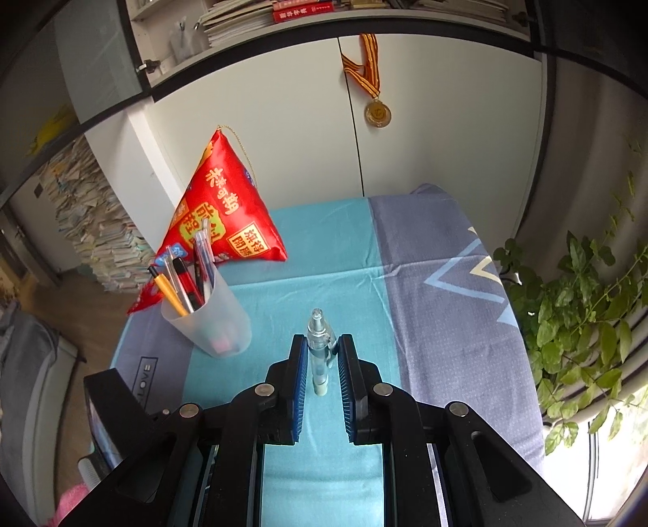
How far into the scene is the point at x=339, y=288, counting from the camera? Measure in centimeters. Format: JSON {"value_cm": 30.8}
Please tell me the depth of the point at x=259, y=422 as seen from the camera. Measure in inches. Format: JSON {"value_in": 2.6}
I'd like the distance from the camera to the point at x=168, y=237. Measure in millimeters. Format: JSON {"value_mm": 309}
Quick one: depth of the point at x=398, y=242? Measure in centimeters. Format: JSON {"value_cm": 34.0}
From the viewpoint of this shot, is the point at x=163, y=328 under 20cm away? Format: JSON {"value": false}
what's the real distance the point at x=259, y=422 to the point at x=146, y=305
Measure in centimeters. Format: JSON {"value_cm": 40.3}
